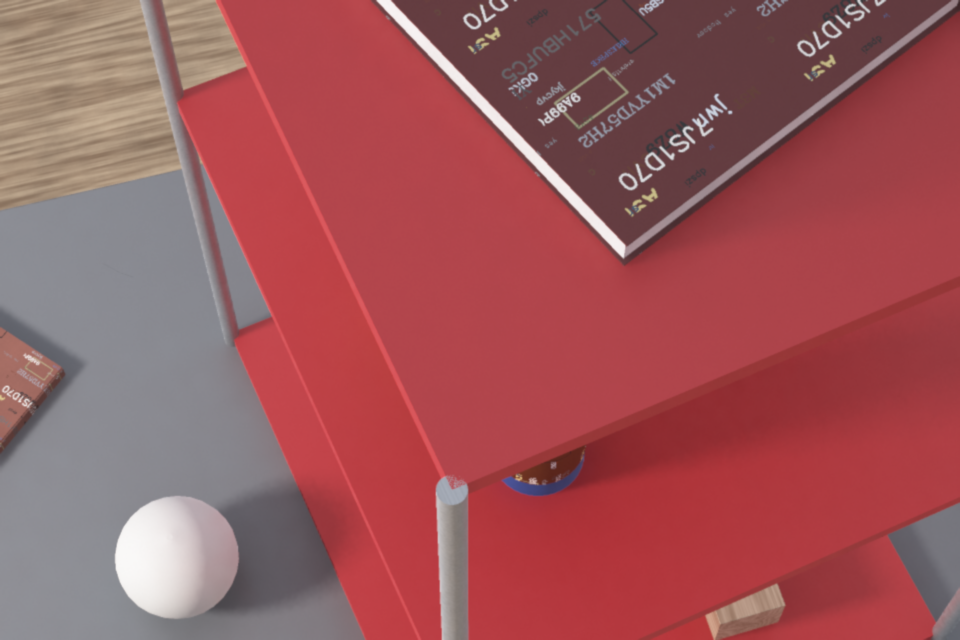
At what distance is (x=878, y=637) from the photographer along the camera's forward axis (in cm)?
128.1

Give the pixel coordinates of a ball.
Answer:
(177, 557)

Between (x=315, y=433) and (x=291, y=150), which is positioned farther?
(x=315, y=433)

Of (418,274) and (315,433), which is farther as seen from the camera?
(315,433)

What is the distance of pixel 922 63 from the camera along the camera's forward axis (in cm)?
76.8

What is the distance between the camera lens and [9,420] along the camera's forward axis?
4.384 feet

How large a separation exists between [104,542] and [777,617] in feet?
1.33

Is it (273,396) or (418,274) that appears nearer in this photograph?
(418,274)

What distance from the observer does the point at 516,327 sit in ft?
2.38

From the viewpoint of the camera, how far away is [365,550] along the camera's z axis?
130.2 cm

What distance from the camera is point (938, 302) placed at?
1050 millimetres

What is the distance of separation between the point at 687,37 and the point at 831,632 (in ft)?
2.01

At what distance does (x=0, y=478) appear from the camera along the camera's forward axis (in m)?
1.33

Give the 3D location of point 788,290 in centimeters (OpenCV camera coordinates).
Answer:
(10.4, -1.0, 73.0)

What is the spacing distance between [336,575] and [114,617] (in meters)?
0.13

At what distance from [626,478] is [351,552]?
1.084 feet

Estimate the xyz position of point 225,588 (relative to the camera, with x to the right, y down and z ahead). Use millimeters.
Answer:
(-148, 156, 1263)

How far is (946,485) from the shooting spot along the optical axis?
101.1cm
